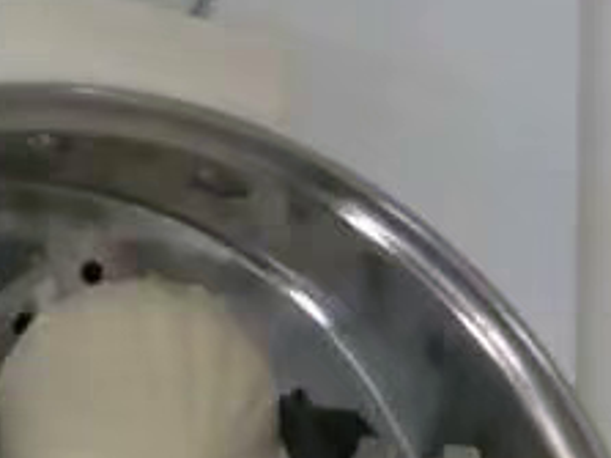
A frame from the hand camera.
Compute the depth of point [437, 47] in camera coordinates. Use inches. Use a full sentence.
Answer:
From the lens, point [437, 47] is about 19.8 inches away.
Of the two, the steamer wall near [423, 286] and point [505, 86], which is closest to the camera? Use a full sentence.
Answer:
Between the steamer wall near [423, 286] and point [505, 86], the lens is nearest to the steamer wall near [423, 286].
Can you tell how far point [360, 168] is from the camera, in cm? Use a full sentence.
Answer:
Point [360, 168] is at a depth of 46.6 centimetres.
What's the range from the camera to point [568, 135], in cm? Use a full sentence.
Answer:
The camera sees point [568, 135] at a depth of 53.4 centimetres.
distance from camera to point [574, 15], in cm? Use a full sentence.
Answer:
The depth of point [574, 15] is 55.1 centimetres.
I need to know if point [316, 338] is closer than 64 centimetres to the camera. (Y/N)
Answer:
Y
